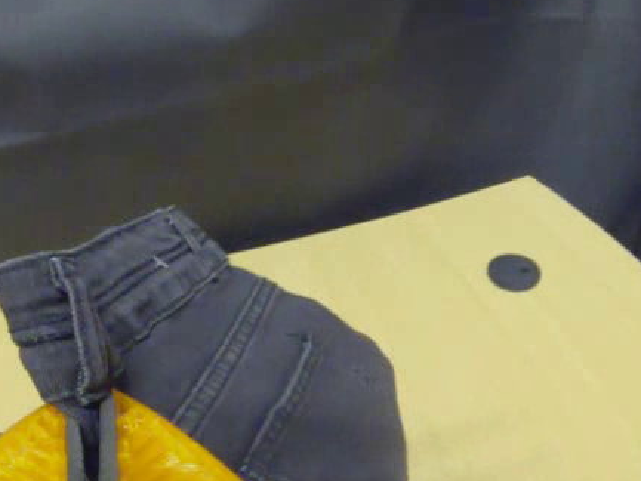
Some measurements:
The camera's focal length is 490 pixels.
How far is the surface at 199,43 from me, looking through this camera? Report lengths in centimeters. 35
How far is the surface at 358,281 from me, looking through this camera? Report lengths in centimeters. 44
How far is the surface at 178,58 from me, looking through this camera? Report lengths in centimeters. 35
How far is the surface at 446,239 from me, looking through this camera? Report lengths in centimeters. 49
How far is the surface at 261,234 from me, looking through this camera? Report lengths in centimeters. 50
